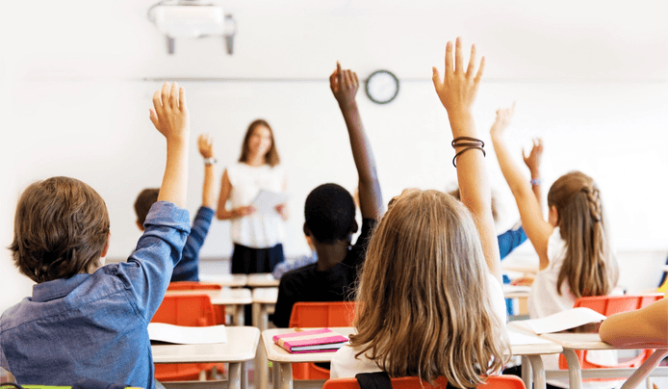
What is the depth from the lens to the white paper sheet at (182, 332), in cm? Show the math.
Opposite edges: (148, 332), (226, 335)
Physical size across the line of sight ≈ 23.0 cm
Apparent size = sqrt((226 - 148)^2 + (335 - 332)^2) = 78 px
Focal length ≈ 550 px
Depth = focal length * physical size / apparent size = 550 * 23.0 / 78 = 162.2 cm
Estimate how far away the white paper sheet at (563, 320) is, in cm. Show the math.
Opposite edges: (509, 324), (606, 316)
Physical size across the line of sight ≈ 29.8 cm
Apparent size = sqrt((606 - 509)^2 + (324 - 316)^2) = 97 px
Depth = focal length * physical size / apparent size = 550 * 29.8 / 97 = 169.0 cm
